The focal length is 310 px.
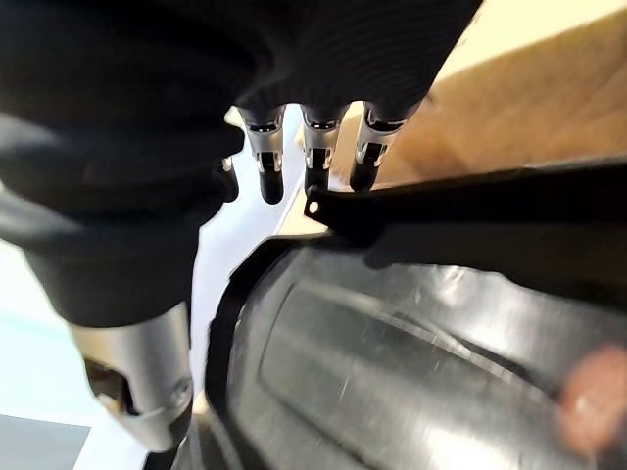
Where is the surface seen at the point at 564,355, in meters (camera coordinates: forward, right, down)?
(0.087, 0.075, 0.030)

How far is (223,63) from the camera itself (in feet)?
0.165

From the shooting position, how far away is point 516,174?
0.316 ft

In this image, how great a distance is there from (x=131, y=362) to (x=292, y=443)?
8.8 centimetres

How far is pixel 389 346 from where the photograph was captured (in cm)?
12.3

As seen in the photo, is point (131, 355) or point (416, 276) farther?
point (416, 276)

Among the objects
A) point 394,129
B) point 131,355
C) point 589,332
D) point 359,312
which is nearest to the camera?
point 131,355

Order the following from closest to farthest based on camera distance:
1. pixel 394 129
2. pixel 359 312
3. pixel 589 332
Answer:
1. pixel 589 332
2. pixel 394 129
3. pixel 359 312

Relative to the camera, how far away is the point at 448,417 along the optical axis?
0.323ft

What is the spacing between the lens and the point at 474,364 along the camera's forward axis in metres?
0.101

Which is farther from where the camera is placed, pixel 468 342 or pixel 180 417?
pixel 468 342

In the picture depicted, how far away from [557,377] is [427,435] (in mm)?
41

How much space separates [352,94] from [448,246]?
75mm

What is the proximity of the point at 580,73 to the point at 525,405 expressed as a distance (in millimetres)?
100

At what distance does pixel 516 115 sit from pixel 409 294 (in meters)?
0.079

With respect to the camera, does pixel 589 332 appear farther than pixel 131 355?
Yes

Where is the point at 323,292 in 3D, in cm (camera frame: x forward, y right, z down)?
(16.3, 1.3, 2.2)

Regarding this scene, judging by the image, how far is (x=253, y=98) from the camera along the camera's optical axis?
0.080 meters

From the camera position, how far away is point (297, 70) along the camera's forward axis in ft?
0.223

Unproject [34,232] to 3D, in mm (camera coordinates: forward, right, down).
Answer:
(45, -38, -3)

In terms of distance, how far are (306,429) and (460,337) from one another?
0.228 feet

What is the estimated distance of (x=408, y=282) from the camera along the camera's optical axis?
0.431 feet

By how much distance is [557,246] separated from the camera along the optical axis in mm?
100
